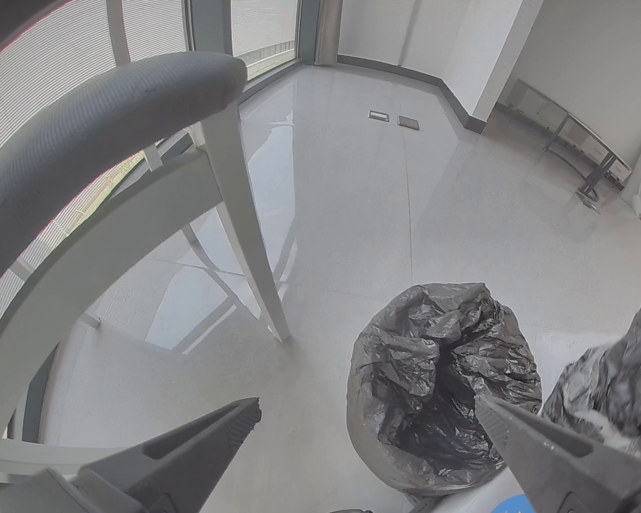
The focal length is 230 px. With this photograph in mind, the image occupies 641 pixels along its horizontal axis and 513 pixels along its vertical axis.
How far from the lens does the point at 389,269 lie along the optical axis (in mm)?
564

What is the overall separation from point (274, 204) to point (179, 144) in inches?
20.85

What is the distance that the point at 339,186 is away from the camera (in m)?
0.748

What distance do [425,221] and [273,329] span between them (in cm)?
54.9

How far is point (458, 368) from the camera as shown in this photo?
0.229 meters

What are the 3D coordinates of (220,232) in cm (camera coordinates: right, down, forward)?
(-27.2, -6.7, 61.7)

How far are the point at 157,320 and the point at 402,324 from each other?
522mm

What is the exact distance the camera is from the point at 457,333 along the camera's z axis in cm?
21.8

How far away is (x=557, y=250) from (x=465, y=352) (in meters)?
0.918

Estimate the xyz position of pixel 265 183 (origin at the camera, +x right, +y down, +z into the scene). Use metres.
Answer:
(-0.180, -0.235, 0.742)

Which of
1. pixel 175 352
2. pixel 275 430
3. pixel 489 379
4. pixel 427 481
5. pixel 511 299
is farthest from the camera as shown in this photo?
pixel 511 299

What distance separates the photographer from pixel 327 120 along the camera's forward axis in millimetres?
1057

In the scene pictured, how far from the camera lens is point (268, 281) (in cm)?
28.0

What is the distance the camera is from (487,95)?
106.0cm

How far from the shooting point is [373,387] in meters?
0.192

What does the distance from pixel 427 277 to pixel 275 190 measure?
0.516m

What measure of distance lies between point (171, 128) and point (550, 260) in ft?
3.562

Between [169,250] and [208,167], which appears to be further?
[169,250]

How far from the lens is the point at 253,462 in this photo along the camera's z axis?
31.1 centimetres

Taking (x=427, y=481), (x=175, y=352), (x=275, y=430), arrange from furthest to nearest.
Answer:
(x=175, y=352)
(x=275, y=430)
(x=427, y=481)

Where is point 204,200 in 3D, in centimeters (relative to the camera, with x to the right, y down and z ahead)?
(-8.1, -4.0, 15.7)

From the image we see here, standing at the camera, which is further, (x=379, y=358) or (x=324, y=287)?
(x=324, y=287)

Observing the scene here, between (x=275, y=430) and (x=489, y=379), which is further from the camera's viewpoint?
(x=275, y=430)
